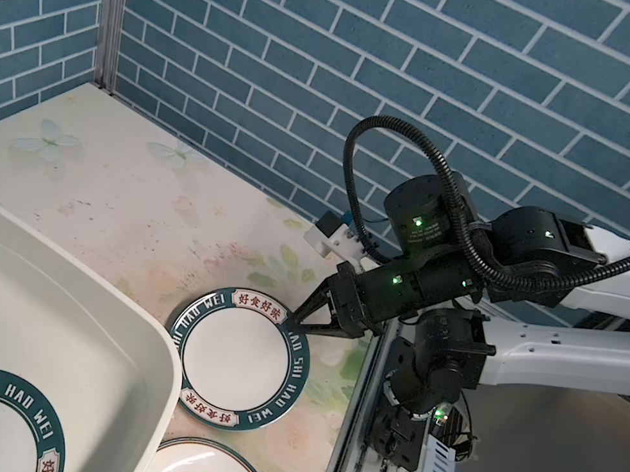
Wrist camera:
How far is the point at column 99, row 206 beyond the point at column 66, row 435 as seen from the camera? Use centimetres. 24.2 centimetres
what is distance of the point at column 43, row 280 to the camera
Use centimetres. 43.3 centimetres
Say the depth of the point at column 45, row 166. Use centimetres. 62.7 centimetres
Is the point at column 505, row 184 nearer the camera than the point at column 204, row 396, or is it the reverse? the point at column 204, row 396
